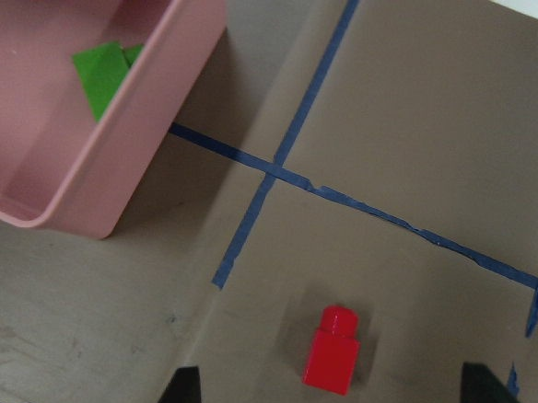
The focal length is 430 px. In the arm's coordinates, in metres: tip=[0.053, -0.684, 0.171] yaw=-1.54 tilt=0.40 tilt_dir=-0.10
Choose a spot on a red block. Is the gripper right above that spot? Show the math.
Red block: pixel (334, 347)
Spot straight below the gripper: (305, 362)
Error right in the picture ≈ 0.019 m
Error up in the picture ≈ 0.009 m
Picture right, in the arm's axes = (cos(yaw), sin(yaw)) = (cos(-1.54), sin(-1.54)) = (0.031, -1.000)
Picture up, in the arm's axes = (-sin(yaw), cos(yaw)) = (1.000, 0.031)
Move = error right × picture right + error up × picture up = 0.019 × (0.031, -1.000) + 0.009 × (1.000, 0.031) = (0.010, -0.019) m
Goal = tip + move = (0.053, -0.684) + (0.010, -0.019) = (0.063, -0.703) m
Distance to move = √(0.010² + (-0.019)²) = 0.021 m
Lined up (within 0.02 m)? 0.021 ≥ 0.02, so no
